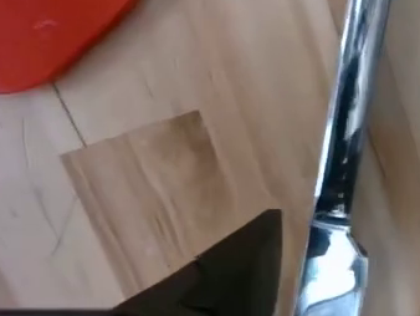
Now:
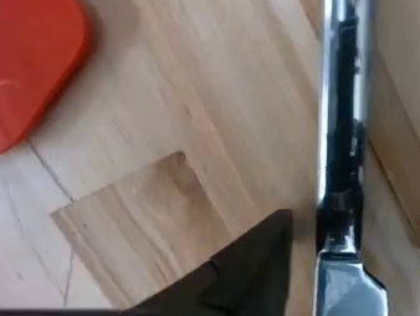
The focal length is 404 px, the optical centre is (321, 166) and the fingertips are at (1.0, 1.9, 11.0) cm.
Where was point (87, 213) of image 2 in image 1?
[97, 159]
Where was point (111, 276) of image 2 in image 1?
[109, 224]
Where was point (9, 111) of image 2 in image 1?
[44, 50]
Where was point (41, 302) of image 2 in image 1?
[33, 243]
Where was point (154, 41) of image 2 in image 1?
[191, 10]
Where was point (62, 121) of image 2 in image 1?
[90, 68]
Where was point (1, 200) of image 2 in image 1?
[14, 136]
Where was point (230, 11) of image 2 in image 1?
out of view
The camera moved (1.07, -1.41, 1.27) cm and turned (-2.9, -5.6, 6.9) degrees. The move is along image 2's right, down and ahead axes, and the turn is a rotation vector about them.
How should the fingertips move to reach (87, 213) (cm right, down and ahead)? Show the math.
Match in image 1: (97, 159)
Lens distortion: small
Corrected for the turn = (97, 159) rotated by (2.9, 5.6, -6.9) degrees = (145, 163)
Parallax in x = 145 - 87 = 58 px
Pixels from centre = 145 - 321 = -176 px
Depth = (focal length * move right - pixels from centre * move ahead) / parallax = (404 * 1.07 - (-176) * 1.27) / 58 = (432.28 - (-223.52)) / 58 = 655.8 / 58 = 11.3 cm
Right of the camera = (x - centre x) * depth / focal length = (87 - 321) * 11.3 / 404 = -6.5 cm
Down from the camera = (y - centre y) * depth / focal length = (213 - 166) * 11.3 / 404 = 1.3 cm
From the fingertips = (right, down, depth) - fingertips = (-6.5, 1.3, 11.3) - (1.0, 1.9, 11.0) = (-7.5, -0.6, 0.3) cm
Between the fingers? no
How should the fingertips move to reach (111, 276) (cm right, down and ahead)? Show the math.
Match in image 1: (109, 224)
Lens distortion: small
Corrected for the turn = (109, 224) rotated by (2.9, 5.6, -6.9) degrees = (165, 223)
Parallax in x = 165 - 111 = 54 px
Pixels from centre = 165 - 321 = -156 px
Depth = (focal length * move right - pixels from centre * move ahead) / parallax = (404 * 1.07 - (-156) * 1.27) / 54 = (432.28 - (-198.12)) / 54 = 630.4 / 54 = 11.7 cm
Right of the camera = (x - centre x) * depth / focal length = (111 - 321) * 11.7 / 404 = -6.1 cm
Down from the camera = (y - centre y) * depth / focal length = (276 - 166) * 11.7 / 404 = 3.2 cm
From the fingertips = (right, down, depth) - fingertips = (-6.1, 3.2, 11.7) - (1.0, 1.9, 11.0) = (-7.1, 1.3, 0.7) cm
Between the fingers? no
